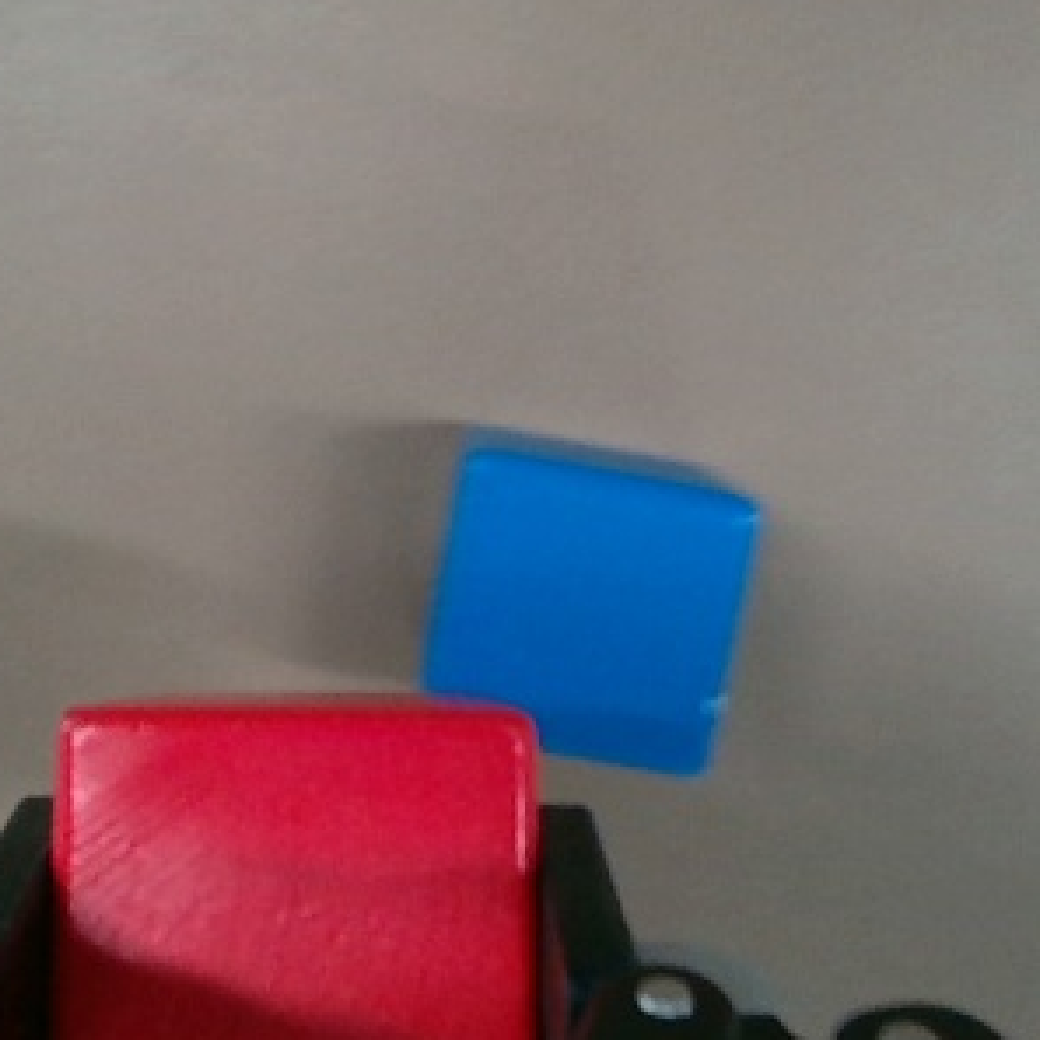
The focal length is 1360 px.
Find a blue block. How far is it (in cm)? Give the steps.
Position in the image: (590, 604)
Edge pixels: (436, 574), (739, 633)
Size in the image = √((739 − 436)² + (633 − 574)²) = 309 px
Physical size ≈ 5.1 cm
Distance from the camera = focal length × physical size / size in the image = 1360 × 5.1 / 309 = 22.4 cm
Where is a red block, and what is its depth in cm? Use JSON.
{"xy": [292, 947], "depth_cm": 14.2}
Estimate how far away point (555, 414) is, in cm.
27.2
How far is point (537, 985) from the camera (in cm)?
13.8
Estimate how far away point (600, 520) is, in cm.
22.5
